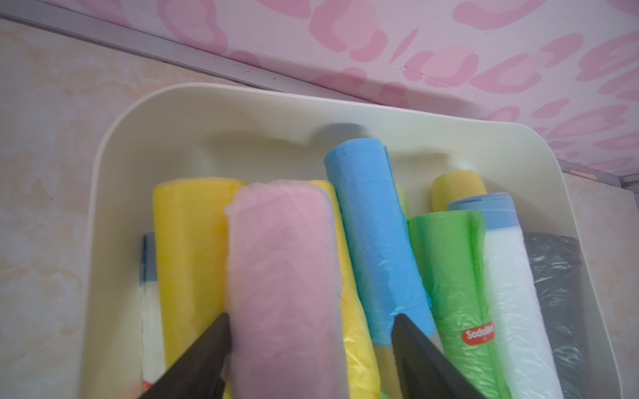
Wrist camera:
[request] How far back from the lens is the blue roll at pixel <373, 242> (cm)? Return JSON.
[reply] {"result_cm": 13.6}
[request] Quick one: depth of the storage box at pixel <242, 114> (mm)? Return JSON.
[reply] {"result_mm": 147}
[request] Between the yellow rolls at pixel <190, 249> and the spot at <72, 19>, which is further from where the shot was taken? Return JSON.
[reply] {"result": "spot at <72, 19>"}
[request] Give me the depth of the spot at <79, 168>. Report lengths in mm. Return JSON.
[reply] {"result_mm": 163}
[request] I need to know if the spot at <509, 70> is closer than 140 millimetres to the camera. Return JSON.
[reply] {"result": false}
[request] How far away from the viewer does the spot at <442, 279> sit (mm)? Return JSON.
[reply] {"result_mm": 149}
